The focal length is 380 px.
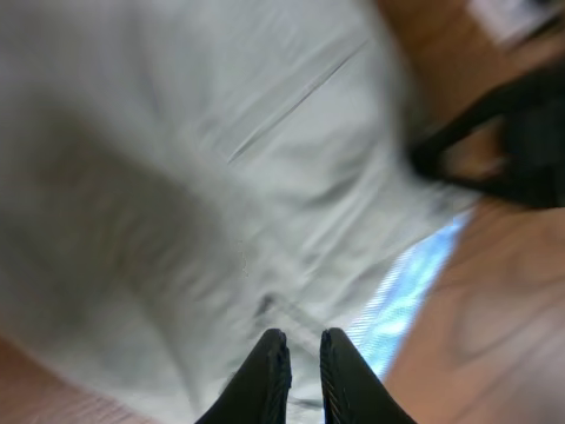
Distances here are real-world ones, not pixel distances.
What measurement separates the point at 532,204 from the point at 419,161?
88mm

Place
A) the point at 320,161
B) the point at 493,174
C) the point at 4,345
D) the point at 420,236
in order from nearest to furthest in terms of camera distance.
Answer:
1. the point at 4,345
2. the point at 493,174
3. the point at 320,161
4. the point at 420,236

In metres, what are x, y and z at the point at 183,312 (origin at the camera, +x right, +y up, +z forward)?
(-0.049, -0.050, 0.192)

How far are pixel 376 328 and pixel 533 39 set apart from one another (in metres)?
0.19

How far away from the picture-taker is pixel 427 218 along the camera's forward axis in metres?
0.28

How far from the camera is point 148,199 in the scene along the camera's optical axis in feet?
0.65

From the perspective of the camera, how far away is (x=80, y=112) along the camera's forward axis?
0.633 feet

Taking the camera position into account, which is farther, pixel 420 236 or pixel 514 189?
pixel 420 236

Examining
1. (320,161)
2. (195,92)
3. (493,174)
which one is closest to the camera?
(493,174)

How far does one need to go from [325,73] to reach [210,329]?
0.610ft

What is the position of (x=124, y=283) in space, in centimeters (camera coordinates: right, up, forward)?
(-7.4, -3.3, 18.4)

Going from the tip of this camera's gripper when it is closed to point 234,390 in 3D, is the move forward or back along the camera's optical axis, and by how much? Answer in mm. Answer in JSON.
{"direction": "back", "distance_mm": 31}

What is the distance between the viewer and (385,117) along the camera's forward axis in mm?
286

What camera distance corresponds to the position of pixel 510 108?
0.599 feet

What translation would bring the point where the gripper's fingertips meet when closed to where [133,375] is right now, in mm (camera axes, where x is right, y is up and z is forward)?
(-72, -40, 82)

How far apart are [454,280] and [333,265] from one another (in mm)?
108

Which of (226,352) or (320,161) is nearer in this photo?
(226,352)

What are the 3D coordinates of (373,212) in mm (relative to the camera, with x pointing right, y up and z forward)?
(63, 0, 259)

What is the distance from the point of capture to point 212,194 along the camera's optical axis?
213 millimetres

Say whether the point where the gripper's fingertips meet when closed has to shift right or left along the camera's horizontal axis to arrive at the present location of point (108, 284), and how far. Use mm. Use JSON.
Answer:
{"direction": "left", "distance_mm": 85}

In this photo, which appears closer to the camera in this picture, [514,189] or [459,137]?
[514,189]

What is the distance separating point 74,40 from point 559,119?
0.24 meters

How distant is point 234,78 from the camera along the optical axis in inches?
9.27

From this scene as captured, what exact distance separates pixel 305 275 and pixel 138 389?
0.10 m

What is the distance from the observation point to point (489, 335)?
0.925 feet

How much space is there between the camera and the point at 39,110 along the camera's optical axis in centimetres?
18.5

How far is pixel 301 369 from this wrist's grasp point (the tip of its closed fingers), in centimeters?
12.8
